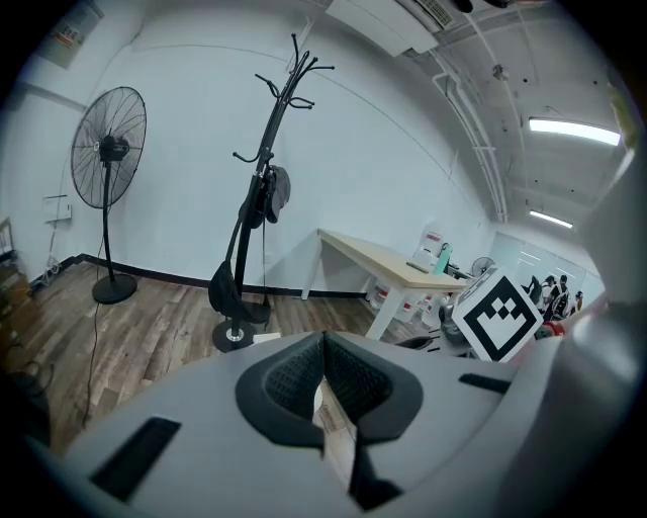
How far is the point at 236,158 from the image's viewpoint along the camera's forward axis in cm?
101.5

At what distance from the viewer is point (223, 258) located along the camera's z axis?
1261 millimetres

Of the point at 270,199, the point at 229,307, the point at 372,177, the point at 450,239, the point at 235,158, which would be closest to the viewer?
the point at 229,307

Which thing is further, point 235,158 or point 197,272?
point 197,272

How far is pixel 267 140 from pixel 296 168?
669mm

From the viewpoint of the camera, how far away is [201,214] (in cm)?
106.4

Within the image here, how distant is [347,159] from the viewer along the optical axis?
1341 mm

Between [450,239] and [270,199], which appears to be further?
[450,239]

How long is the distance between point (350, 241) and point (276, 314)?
0.906 m

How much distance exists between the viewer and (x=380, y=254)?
41.60 inches

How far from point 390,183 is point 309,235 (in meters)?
1.143

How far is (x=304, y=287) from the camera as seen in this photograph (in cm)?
164.8

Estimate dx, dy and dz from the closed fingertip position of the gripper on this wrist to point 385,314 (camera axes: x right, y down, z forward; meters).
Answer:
(0.297, 0.220, 0.570)

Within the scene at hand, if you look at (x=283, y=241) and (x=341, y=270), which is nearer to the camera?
(x=283, y=241)

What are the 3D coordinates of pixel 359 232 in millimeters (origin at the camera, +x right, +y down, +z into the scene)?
(423, -282, 1692)

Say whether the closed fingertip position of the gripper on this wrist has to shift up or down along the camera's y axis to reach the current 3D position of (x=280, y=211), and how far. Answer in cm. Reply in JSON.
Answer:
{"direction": "up", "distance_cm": 45.3}

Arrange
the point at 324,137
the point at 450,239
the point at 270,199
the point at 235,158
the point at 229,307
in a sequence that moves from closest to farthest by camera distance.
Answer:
the point at 229,307 → the point at 270,199 → the point at 235,158 → the point at 324,137 → the point at 450,239

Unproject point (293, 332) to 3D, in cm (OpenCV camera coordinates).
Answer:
(-22.8, 61.1, 116.3)

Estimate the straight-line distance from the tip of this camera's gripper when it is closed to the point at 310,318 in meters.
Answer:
1.399

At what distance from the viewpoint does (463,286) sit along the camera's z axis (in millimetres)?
1044

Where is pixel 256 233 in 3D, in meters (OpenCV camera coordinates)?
(-0.578, -0.211, 1.288)

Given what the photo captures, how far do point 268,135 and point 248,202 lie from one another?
0.336 metres

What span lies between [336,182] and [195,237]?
1.370m

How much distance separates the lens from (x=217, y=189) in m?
1.050

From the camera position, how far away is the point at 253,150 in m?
1.042

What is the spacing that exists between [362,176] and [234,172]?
1.212 meters

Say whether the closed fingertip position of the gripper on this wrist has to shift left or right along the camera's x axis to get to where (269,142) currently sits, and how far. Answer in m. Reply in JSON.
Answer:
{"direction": "left", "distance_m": 0.251}
